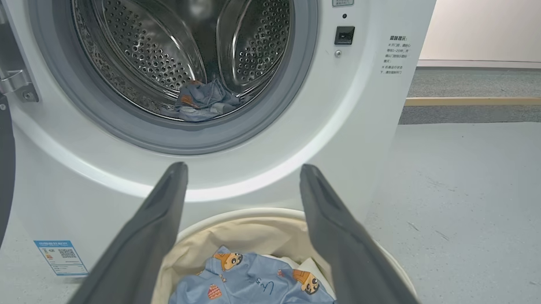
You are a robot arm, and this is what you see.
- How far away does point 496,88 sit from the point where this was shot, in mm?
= 1273
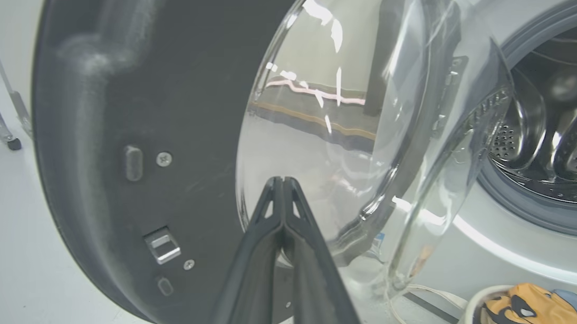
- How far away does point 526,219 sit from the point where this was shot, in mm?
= 411
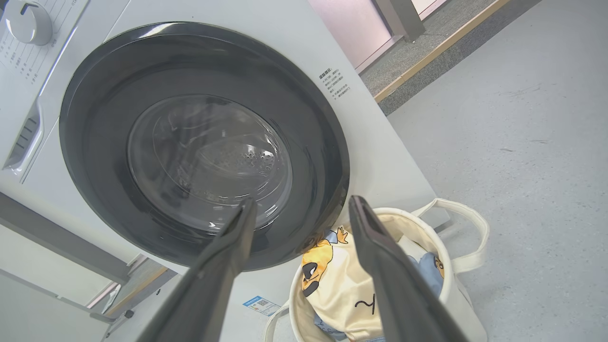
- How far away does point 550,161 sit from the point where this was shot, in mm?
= 505
